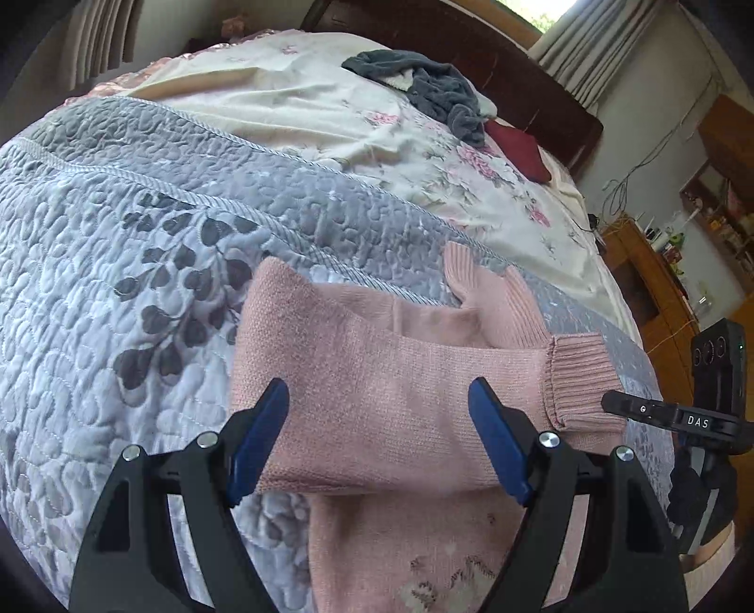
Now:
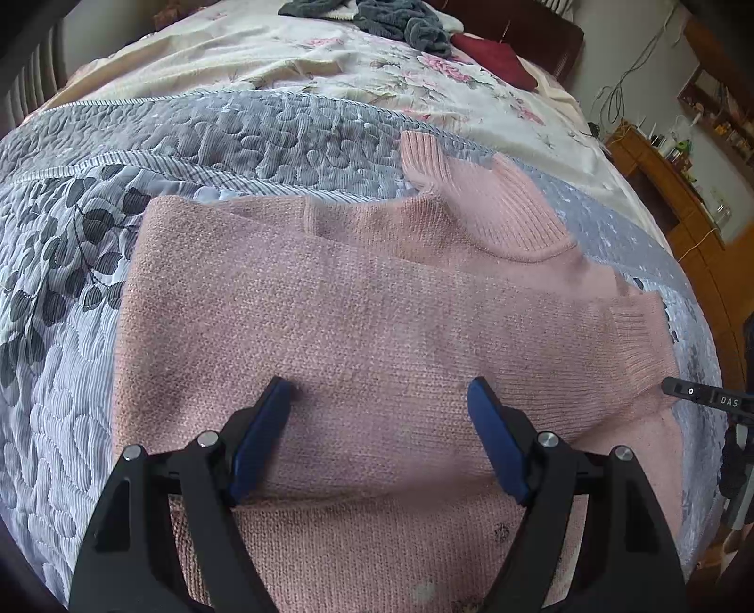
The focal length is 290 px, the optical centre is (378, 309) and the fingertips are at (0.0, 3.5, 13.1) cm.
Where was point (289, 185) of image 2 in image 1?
[374, 278]
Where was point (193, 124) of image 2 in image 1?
[310, 204]
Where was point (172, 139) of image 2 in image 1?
[295, 214]
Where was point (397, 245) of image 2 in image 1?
[442, 336]
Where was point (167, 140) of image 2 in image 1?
[290, 213]
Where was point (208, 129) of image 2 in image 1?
[322, 214]
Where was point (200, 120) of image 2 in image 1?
[315, 201]
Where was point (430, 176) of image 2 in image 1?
[464, 284]
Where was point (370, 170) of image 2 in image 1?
[424, 273]
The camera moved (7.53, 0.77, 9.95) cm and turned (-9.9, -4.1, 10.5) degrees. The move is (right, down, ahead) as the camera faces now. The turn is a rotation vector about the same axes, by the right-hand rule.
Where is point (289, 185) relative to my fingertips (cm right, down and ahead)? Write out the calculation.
In image 1: (374, 278)
Lens distortion: too large to triangulate
Depth ≈ 20.1 cm
Right of the camera ≈ -6.9 cm
Down from the camera ≈ -9.5 cm
From the fingertips = (right, down, depth) - fingertips = (-6.9, -9.5, 20.1) - (0.0, 3.5, 13.1) = (-6.9, -13.0, 7.0) cm
Would the fingertips close on that exact spot? no
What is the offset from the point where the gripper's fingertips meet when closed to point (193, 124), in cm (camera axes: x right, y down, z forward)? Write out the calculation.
In image 1: (310, 204)
Lens distortion: too large to triangulate
Depth ≈ 16.2 cm
Right of the camera ≈ -15.0 cm
Down from the camera ≈ -15.0 cm
From the fingertips = (right, down, depth) - fingertips = (-15.0, -15.0, 16.2) - (0.0, 3.5, 13.1) = (-15.0, -18.5, 3.1) cm
Would the fingertips close on that exact spot? no
